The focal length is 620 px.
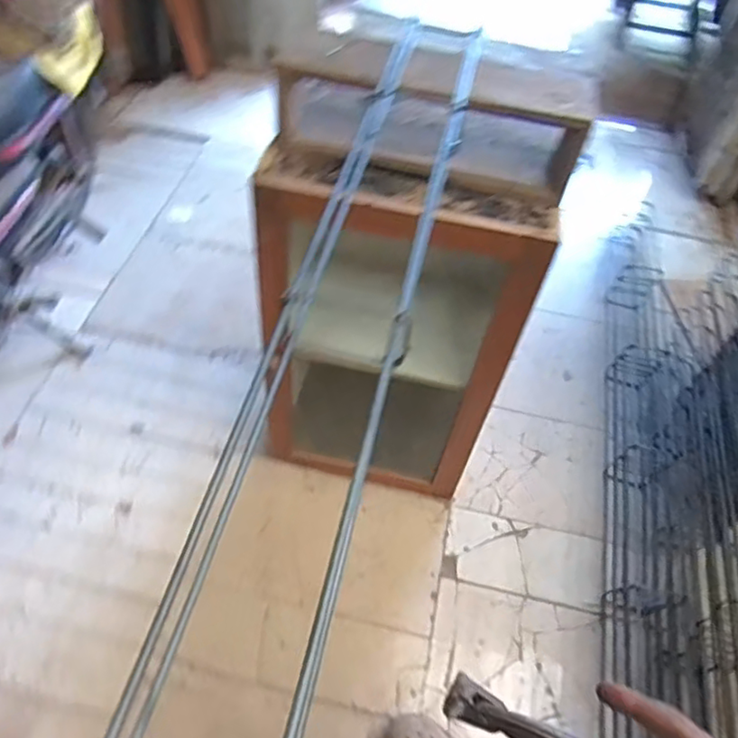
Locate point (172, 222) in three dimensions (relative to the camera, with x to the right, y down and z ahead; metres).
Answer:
(-0.758, -0.566, 2.377)

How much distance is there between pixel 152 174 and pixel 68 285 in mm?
863

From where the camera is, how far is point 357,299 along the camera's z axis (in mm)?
1560

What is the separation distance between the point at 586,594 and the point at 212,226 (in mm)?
1854

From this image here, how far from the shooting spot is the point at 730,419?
143.8 centimetres

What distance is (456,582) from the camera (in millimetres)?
1521

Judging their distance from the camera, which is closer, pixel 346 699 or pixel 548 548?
pixel 346 699

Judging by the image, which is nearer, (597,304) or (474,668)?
(474,668)

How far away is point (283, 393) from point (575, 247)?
137.7 cm

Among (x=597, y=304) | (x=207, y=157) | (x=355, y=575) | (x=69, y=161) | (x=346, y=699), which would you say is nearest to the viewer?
(x=346, y=699)

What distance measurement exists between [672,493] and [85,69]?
198.7cm

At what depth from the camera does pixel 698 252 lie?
2410 millimetres

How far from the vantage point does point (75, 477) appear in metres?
1.635

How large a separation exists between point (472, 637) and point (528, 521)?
1.160 feet

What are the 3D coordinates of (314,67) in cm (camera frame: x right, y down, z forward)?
(-8.3, -45.9, 93.6)

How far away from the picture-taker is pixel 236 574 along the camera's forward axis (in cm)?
149.3

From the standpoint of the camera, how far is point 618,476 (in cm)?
168.7

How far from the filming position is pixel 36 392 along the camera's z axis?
178.1 centimetres

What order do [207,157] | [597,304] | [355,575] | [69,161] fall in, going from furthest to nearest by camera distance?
[207,157], [597,304], [69,161], [355,575]

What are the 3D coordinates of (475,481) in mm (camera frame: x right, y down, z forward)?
(292, 310, 1698)

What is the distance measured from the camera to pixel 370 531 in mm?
1580

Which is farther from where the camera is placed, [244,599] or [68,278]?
[68,278]

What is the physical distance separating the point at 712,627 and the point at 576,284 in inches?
51.37
